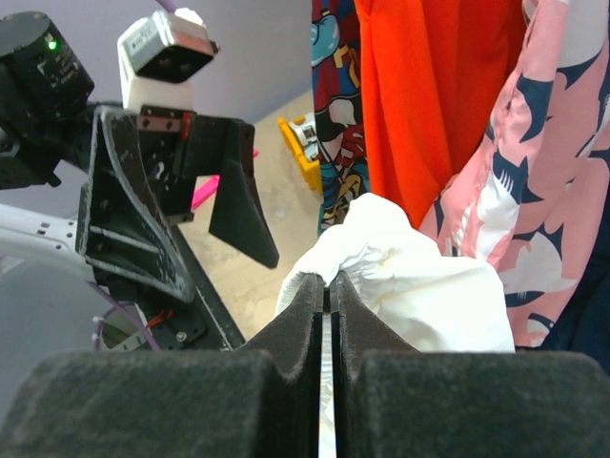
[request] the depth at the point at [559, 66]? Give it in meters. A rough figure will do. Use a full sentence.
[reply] The point at [559, 66] sits 0.25 m from the camera.
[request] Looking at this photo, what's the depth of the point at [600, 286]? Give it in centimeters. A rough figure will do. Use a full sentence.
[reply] The point at [600, 286] has a depth from the camera of 42 cm.
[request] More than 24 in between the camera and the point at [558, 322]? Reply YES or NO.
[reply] NO
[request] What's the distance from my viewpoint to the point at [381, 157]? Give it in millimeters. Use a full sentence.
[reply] In camera coordinates, the point at [381, 157] has a depth of 467 mm.
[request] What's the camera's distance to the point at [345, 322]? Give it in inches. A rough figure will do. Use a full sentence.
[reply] Looking through the camera, the point at [345, 322] is about 4 in away.
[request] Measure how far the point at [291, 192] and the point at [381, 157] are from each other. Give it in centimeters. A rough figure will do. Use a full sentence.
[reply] Measured point to point, the point at [291, 192] and the point at [381, 157] are 26 cm apart.
